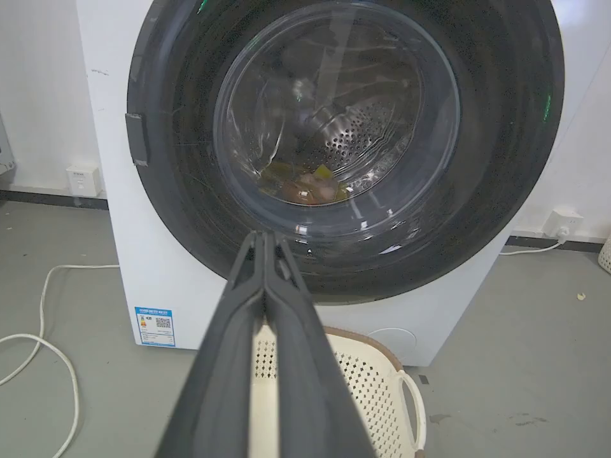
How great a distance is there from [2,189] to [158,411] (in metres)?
1.023

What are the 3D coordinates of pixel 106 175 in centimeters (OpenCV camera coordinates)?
(-27.8, -7.4, 40.1)

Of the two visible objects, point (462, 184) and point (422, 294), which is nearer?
point (462, 184)

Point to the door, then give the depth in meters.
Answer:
(347, 140), 0.446 meters

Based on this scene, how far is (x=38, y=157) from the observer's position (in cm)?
91.5

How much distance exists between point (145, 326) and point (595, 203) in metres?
1.475

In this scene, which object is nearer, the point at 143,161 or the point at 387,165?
the point at 143,161

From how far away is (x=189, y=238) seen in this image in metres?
0.427

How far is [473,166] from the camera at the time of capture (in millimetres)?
404

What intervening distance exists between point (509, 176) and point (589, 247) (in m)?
1.193

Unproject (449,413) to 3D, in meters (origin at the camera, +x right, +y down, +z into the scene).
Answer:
(0.282, 0.365, 0.646)

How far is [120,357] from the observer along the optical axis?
60.1cm

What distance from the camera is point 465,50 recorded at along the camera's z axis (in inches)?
13.61

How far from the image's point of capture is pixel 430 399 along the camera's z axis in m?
0.662

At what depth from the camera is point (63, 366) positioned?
0.561 metres

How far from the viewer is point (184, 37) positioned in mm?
310

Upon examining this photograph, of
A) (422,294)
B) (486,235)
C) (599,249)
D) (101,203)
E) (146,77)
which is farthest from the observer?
(599,249)

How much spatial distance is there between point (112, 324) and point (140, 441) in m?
0.273
